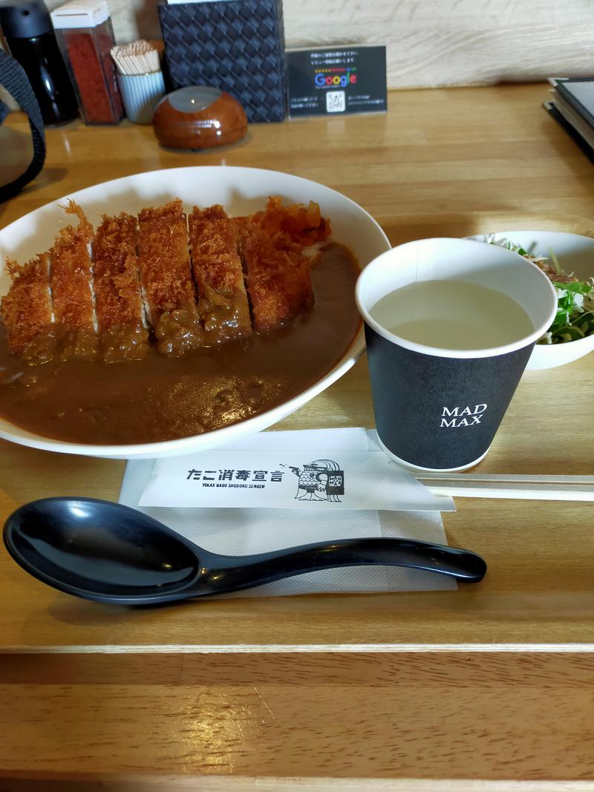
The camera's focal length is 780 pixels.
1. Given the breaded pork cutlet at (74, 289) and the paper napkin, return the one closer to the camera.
the paper napkin
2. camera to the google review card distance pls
0.653 m
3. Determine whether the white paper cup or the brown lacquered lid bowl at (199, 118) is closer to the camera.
the white paper cup
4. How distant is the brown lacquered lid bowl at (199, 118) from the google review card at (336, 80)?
0.130 m
